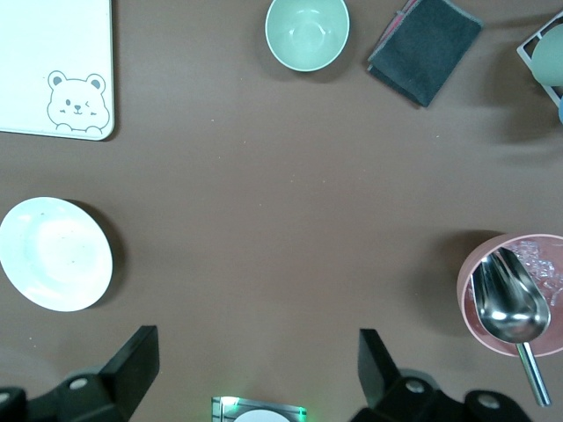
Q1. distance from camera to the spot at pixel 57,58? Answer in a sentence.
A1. It's 57.9 centimeters away.

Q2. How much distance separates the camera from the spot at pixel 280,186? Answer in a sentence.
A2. It's 59.3 centimeters away.

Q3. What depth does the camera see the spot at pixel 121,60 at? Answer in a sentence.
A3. The camera is 57.1 centimeters from the spot at pixel 121,60.

